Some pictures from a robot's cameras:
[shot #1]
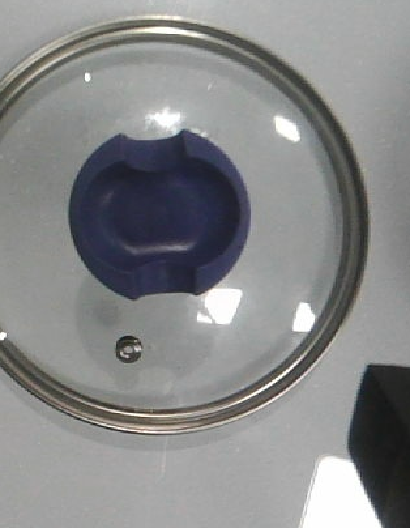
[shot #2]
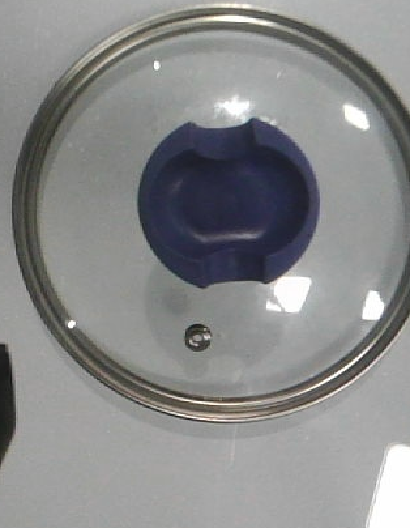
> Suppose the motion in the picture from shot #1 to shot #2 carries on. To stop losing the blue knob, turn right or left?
Right
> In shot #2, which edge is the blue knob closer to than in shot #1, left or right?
Right
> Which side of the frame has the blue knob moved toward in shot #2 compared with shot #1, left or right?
Right
